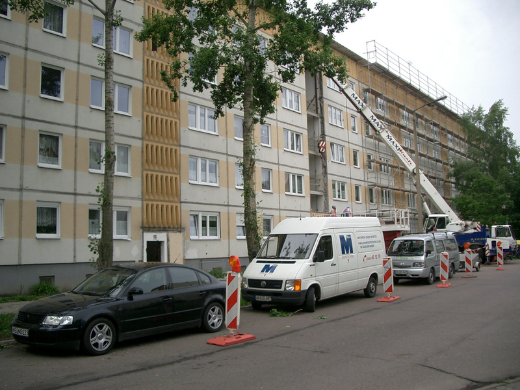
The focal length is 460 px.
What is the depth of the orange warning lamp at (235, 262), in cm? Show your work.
Opposite edges: (232, 255), (236, 272)
Real span ≈ 33.4 cm
Span in pixels = √((236 − 232)² + (272 − 255)²) = 17 px
Distance from the camera = focal length × real span / span in pixels = 460 × 33.4 / 17 = 903.8 cm
